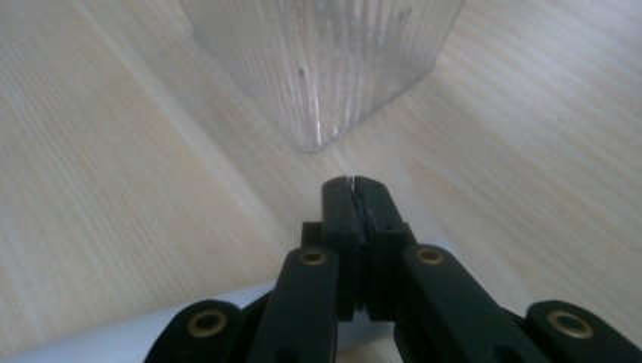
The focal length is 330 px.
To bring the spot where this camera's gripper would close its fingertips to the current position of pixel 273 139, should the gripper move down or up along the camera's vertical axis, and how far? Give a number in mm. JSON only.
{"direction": "up", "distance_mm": 24}

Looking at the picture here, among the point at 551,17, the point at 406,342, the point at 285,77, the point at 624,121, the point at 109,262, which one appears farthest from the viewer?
the point at 551,17

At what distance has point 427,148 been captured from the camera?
0.458 ft

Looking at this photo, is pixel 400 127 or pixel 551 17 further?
pixel 551 17

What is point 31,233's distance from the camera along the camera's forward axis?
12.8 centimetres

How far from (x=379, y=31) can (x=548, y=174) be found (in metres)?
0.094

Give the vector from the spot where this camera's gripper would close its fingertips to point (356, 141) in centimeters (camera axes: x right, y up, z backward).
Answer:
(0.7, 2.4, -2.9)

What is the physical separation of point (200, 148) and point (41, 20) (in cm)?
12.7

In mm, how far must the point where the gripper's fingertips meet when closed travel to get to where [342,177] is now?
13

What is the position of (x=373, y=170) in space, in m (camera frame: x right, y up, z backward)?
(0.022, 0.005, -0.136)

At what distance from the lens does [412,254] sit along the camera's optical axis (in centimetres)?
7.1

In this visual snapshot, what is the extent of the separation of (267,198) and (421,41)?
8.4 cm

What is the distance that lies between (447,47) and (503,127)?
50mm

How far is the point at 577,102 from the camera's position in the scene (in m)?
0.148

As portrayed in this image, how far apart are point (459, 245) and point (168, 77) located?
0.491 feet

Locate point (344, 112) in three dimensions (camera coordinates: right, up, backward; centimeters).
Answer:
(0.9, 2.6, -12.4)

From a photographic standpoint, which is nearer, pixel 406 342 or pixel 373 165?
pixel 406 342

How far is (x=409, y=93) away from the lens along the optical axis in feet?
0.496

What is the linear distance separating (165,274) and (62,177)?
0.065 metres

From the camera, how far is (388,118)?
146 millimetres

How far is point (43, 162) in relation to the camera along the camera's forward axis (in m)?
0.141

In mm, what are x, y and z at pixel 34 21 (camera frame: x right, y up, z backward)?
(-154, 86, -176)

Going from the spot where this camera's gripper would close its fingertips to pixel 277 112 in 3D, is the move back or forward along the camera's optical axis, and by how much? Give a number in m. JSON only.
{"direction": "forward", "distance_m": 0.019}

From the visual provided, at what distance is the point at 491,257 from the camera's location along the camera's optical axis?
0.121 meters

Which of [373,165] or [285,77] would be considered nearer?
[285,77]

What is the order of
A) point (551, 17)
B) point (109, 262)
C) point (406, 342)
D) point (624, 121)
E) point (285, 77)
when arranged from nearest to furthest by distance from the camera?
point (406, 342) → point (285, 77) → point (109, 262) → point (624, 121) → point (551, 17)

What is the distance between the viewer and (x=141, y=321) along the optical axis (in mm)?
112
